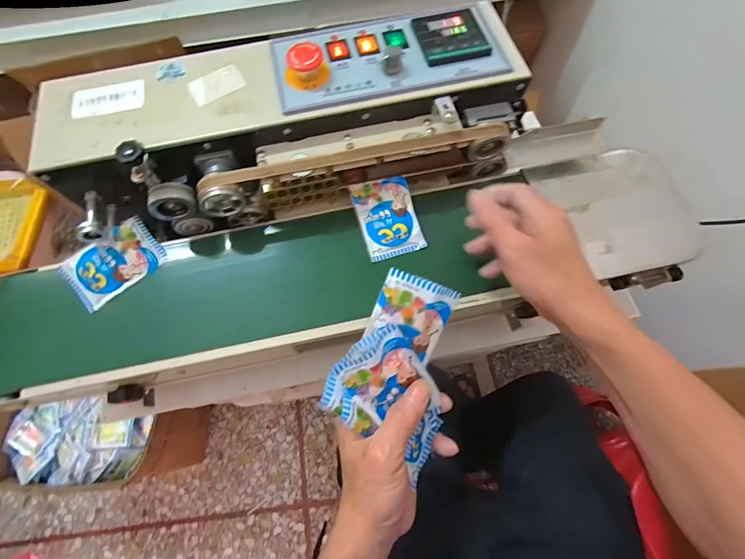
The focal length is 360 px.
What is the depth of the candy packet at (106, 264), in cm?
42.4
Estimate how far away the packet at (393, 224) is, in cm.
42.5
